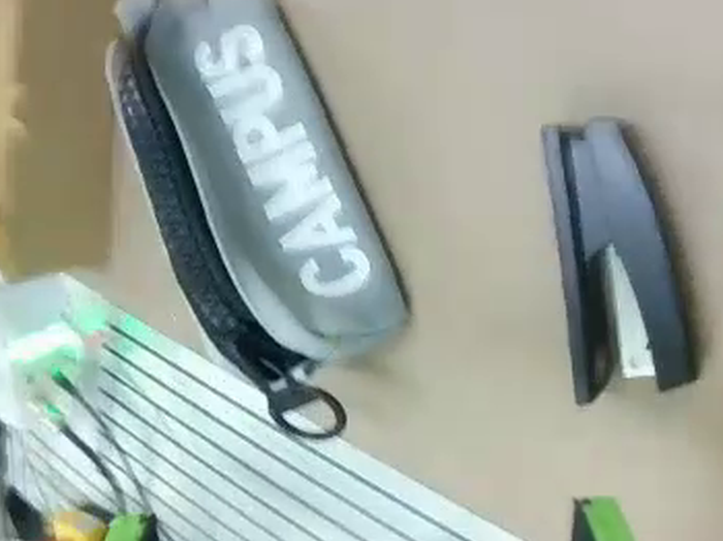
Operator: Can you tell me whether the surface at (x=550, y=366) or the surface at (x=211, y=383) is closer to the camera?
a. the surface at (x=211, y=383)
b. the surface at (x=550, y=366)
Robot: b
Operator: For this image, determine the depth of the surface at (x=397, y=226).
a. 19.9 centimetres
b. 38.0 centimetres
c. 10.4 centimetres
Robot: b
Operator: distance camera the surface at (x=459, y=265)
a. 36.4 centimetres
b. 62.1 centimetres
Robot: a
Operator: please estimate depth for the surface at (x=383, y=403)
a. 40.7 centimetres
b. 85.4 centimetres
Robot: a
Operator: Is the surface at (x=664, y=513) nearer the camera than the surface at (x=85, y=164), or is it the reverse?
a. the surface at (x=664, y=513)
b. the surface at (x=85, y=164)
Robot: a
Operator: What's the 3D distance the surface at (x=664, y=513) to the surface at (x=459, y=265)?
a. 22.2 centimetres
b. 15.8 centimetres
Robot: b
